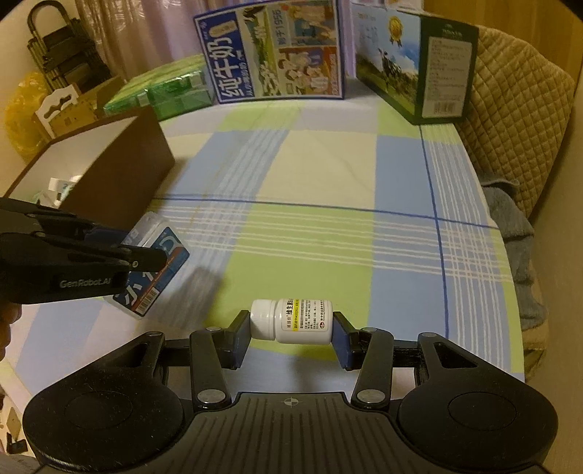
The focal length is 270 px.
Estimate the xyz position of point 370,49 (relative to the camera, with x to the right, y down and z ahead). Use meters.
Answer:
(0.160, -0.418, 0.431)

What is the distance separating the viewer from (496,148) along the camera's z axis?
20.38 inches

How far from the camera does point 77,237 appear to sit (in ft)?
0.541

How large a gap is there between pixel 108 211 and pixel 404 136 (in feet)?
1.470

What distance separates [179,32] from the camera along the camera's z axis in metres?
1.106

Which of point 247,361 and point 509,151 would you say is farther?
point 509,151

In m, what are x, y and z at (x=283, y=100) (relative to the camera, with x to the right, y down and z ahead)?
(-0.019, -0.316, 0.505)

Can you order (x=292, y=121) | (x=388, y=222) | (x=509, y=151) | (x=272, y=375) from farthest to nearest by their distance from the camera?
1. (x=509, y=151)
2. (x=292, y=121)
3. (x=388, y=222)
4. (x=272, y=375)

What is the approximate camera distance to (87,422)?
0.123ft

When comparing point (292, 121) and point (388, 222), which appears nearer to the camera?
point (388, 222)

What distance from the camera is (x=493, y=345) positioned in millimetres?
192

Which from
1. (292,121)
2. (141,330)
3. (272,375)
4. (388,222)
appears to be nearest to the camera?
(272,375)

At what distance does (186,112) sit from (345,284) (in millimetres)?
549

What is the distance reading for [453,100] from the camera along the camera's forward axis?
36.3 centimetres

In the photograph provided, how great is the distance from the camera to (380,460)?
0.037m

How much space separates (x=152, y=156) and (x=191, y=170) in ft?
0.225

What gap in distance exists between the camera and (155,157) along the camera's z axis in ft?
1.190

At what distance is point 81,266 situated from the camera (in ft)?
0.339

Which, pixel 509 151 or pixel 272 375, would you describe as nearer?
pixel 272 375

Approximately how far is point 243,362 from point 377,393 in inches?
7.22

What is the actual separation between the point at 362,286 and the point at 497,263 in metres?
0.163

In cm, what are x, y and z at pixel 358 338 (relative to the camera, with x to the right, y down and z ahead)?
(2.6, 3.3, 10.0)

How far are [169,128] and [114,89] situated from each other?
0.855 metres
